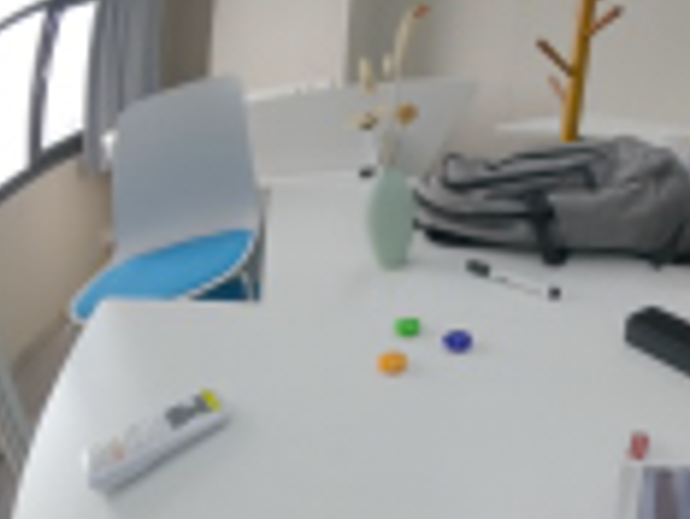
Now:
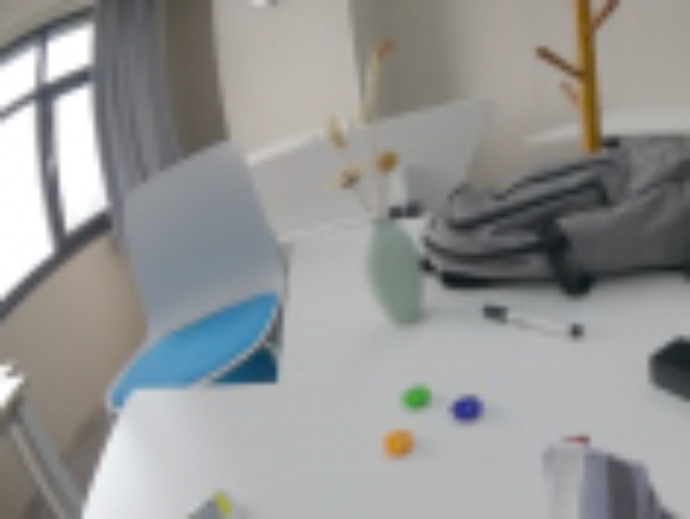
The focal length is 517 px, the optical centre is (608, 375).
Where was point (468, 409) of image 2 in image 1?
[459, 342]
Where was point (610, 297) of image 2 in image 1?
[584, 270]
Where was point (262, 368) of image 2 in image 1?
[238, 293]
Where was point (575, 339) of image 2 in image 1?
[553, 299]
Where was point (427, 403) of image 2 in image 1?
[419, 333]
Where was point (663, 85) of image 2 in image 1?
[635, 96]
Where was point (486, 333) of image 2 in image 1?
[470, 284]
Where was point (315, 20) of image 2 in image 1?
out of view
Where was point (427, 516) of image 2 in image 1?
[423, 424]
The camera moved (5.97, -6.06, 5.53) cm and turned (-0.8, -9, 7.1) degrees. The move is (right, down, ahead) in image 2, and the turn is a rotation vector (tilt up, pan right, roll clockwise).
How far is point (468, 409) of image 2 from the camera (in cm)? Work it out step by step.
In image 1: (459, 342)
Lens distortion: small
Corrected for the turn = (459, 342) rotated by (0.8, 9, -7.1) degrees = (540, 349)
Parallax in x = 540 - 468 = 72 px
Pixels from centre = 540 - 608 = -68 px
Depth = (focal length * move right - pixels from centre * move ahead) / parallax = (517 * 5.97 - (-68) * 5.53) / 72 = (3086.49 - (-376.04)) / 72 = 3462.53 / 72 = 48.1 cm
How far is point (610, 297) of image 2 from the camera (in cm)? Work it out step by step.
In image 1: (584, 270)
Lens distortion: small
Corrected for the turn = (584, 270) rotated by (0.8, 9, -7.1) degrees = (652, 261)
Parallax in x = 652 - 610 = 42 px
Pixels from centre = 652 - 608 = 44 px
Depth = (focal length * move right - pixels from centre * move ahead) / parallax = (517 * 5.97 - 44 * 5.53) / 42 = (3086.49 - 243.32) / 42 = 2843.17 / 42 = 67.7 cm
